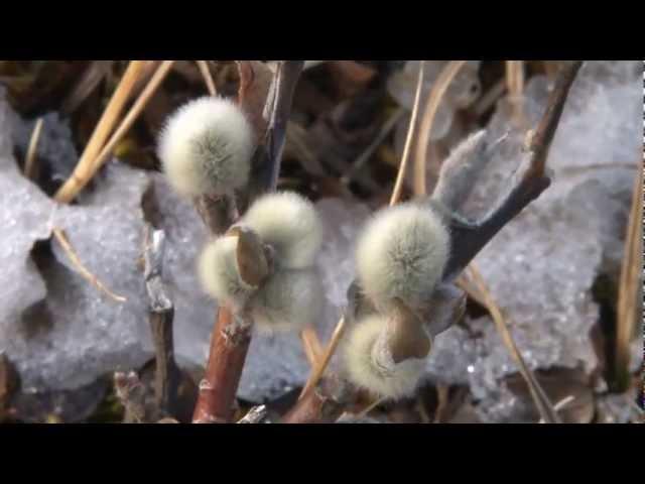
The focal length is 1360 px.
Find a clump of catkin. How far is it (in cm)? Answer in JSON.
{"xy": [287, 265], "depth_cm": 20.9}
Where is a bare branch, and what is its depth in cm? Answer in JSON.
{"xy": [520, 191], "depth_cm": 22.0}
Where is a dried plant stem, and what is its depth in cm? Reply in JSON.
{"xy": [629, 283], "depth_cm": 28.6}
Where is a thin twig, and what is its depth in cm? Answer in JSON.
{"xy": [226, 321], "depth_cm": 22.2}
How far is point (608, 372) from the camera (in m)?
0.29
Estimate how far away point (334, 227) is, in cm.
29.4
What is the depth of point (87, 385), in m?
0.27
